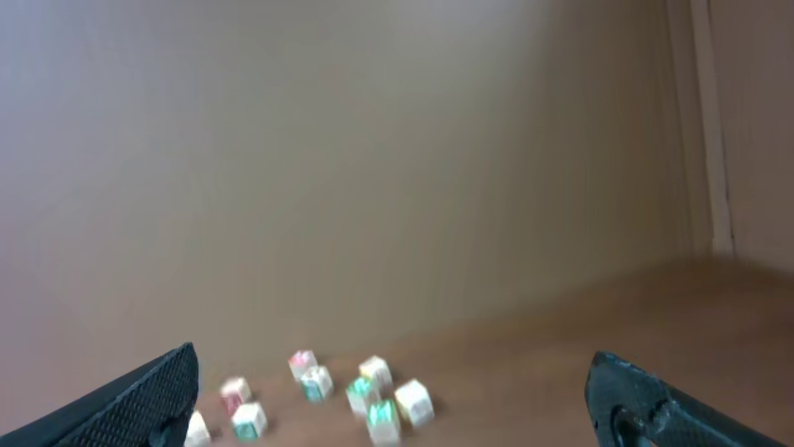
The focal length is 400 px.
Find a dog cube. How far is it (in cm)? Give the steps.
Location: (412, 396)
Edge pixels: (399, 411), (428, 396)
Apparent size = sqrt((428 - 399)**2 + (411 - 396)**2) = 33 px
True size ~ 3.7 cm
Distance = focal length * true size / apparent size = 400 * 3.7 / 33 = 44.8 cm
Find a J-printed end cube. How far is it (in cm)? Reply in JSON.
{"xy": [302, 360], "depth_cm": 61.5}
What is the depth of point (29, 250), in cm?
59.7
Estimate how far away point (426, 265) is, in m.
0.64
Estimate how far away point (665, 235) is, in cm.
64.7
